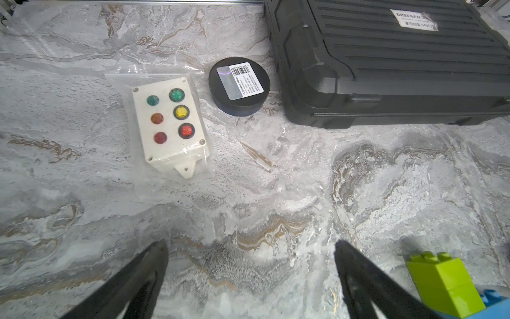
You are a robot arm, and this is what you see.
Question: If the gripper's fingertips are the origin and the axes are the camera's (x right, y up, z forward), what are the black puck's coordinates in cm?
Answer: (-1.5, 13.2, 14.1)

